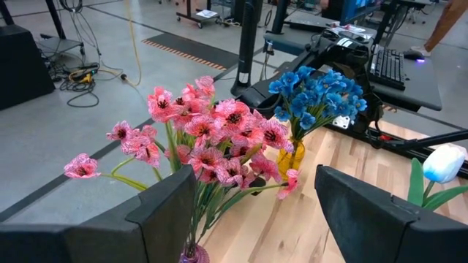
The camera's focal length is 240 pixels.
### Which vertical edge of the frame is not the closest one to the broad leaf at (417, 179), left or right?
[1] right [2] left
2

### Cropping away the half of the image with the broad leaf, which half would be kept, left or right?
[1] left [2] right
1

